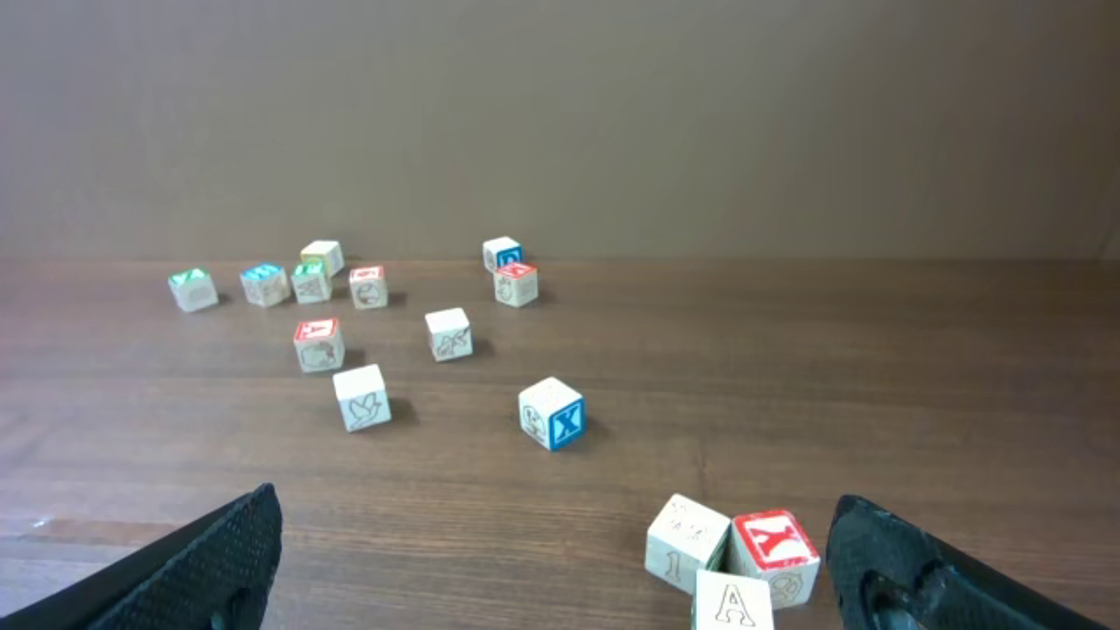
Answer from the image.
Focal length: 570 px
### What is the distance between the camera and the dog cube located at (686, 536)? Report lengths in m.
0.260 meters

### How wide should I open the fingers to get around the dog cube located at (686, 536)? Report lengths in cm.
3.4 centimeters

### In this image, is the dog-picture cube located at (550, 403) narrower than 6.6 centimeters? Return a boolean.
True

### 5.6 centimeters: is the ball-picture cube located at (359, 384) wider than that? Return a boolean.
False

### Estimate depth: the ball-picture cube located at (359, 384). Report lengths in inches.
14.7 inches

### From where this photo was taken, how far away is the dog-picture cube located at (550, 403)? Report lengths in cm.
34.6 centimeters

